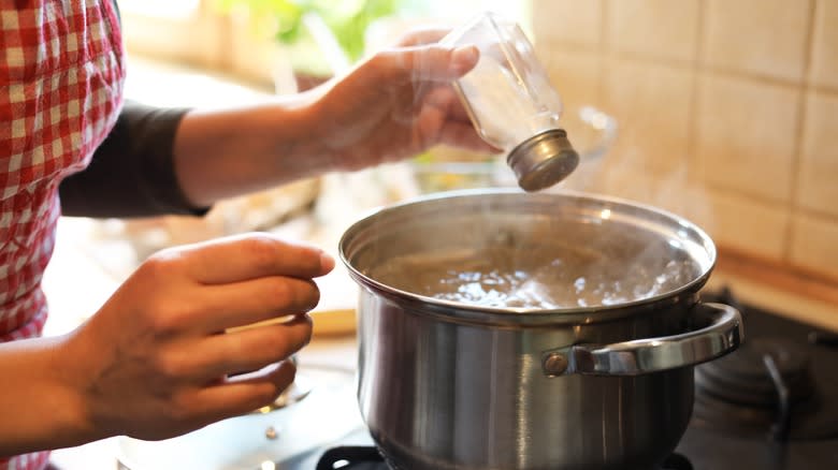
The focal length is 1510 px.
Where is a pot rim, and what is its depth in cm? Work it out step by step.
Location: (529, 313)
Endpoints: (345, 265), (712, 268)
Apparent span = √((712 - 345)² + (268 - 265)²) = 367 px
Physical span ≈ 18.6 cm
Depth = focal length × physical span / apparent span = 1510 × 18.6 / 367 = 76.5 cm
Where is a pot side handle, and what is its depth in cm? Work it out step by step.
Location: (653, 348)
Endpoints: (544, 371), (743, 331)
Apparent span = √((743 - 544)² + (371 - 331)²) = 203 px
Physical span ≈ 10.3 cm
Depth = focal length × physical span / apparent span = 1510 × 10.3 / 203 = 76.6 cm
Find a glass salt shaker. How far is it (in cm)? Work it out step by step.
Location: (514, 102)
Endpoints: (475, 18), (552, 184)
Apparent span = √((552 - 475)² + (184 - 18)²) = 183 px
Physical span ≈ 11.1 cm
Depth = focal length × physical span / apparent span = 1510 × 11.1 / 183 = 91.6 cm
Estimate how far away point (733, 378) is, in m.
1.00
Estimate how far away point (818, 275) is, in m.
1.19
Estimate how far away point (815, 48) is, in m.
1.13
